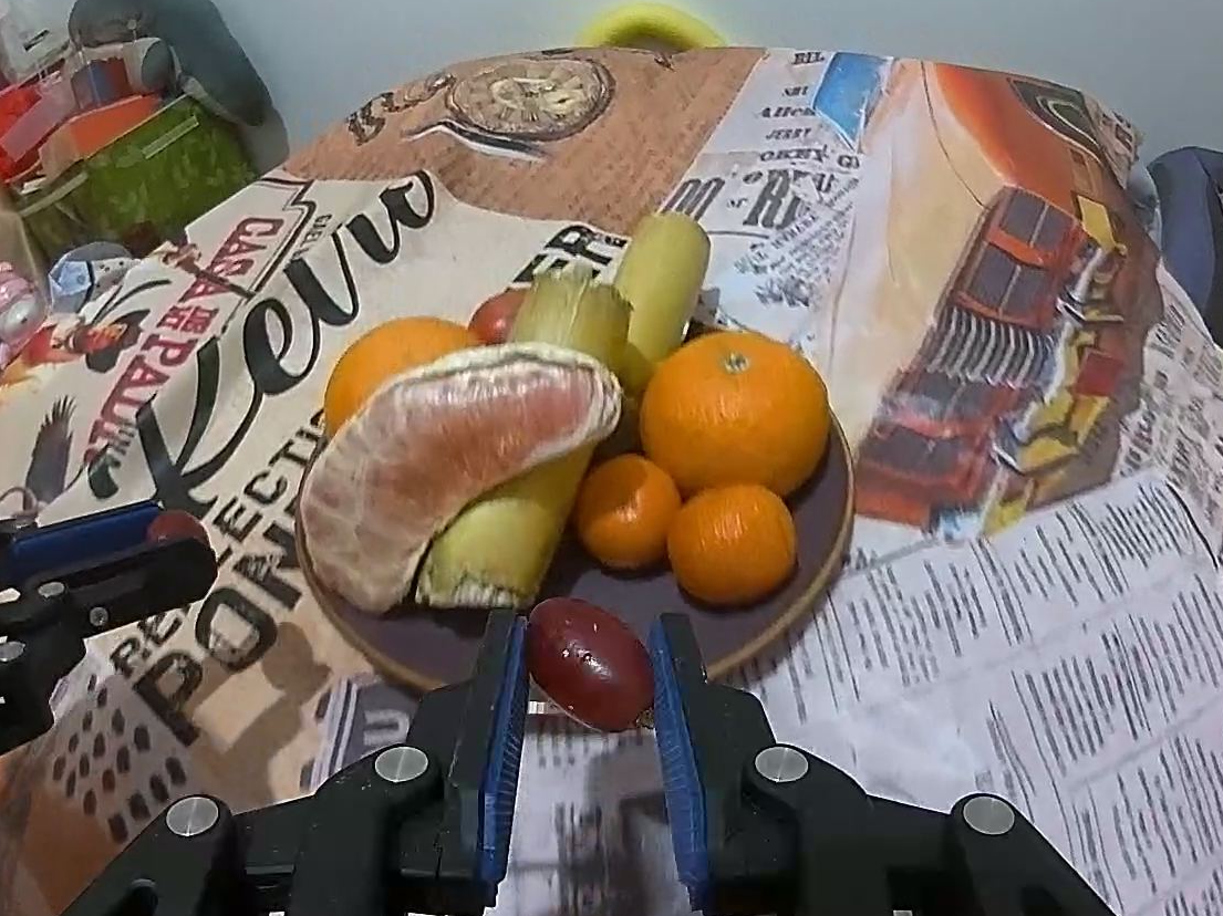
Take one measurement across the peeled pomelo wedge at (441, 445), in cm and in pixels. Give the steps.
Real size ~ 4.1 cm
Opposite edges: (389, 380), (481, 495)
Size in pixels = sqrt((481 - 389)**2 + (495 - 380)**2) = 147 px
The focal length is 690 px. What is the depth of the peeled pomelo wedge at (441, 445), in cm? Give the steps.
Distance from the camera = focal length * real size / size in pixels = 690 * 4.1 / 147 = 19.2 cm
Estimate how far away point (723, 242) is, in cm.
34.2
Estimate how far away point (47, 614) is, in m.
0.109
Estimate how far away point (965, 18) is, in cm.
86.9
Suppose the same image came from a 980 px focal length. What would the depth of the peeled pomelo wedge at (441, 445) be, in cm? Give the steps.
Distance from the camera = focal length * real size / size in pixels = 980 * 4.1 / 147 = 27.3 cm
